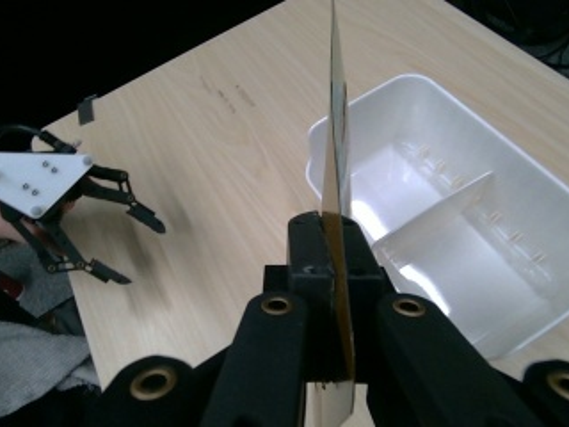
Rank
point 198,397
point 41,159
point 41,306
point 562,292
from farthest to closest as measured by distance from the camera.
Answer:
point 41,306 → point 562,292 → point 41,159 → point 198,397

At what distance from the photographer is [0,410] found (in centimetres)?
38.6

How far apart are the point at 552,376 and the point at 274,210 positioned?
370mm

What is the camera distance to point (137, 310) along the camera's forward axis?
0.393 metres

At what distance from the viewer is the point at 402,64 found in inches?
19.39

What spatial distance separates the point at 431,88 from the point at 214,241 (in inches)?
10.34

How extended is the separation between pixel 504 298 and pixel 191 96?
436 millimetres

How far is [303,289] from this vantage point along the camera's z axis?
78 millimetres

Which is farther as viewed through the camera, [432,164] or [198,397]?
[432,164]

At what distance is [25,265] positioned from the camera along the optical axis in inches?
47.95

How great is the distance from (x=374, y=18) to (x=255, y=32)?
0.171 metres

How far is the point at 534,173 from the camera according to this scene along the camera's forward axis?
0.303 meters

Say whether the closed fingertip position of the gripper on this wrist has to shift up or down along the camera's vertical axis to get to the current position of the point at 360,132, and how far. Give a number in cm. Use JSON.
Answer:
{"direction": "up", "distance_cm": 8.8}

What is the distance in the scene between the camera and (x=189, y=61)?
21.95 inches

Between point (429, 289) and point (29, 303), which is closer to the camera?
point (429, 289)

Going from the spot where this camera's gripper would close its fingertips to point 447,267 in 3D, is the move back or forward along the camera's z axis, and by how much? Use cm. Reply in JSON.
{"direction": "forward", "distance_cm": 24.7}

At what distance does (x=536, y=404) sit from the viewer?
0.174 feet

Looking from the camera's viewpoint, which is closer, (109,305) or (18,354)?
(109,305)

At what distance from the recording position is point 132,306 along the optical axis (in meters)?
0.396

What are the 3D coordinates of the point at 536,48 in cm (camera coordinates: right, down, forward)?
(83.7, -54.8, 128.4)

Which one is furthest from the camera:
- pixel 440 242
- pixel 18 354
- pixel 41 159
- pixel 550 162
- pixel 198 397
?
pixel 18 354

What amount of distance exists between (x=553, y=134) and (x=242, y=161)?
0.341m

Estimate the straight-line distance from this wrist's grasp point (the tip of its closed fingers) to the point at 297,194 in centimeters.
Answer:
31.4

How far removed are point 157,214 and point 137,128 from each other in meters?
0.141

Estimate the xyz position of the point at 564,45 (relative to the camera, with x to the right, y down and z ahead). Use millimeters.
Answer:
(918, -552, 1267)

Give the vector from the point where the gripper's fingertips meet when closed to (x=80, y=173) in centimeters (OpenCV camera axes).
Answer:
(-17.2, -3.9, 19.6)

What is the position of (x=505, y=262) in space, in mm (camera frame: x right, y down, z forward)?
(202, 45, 354)
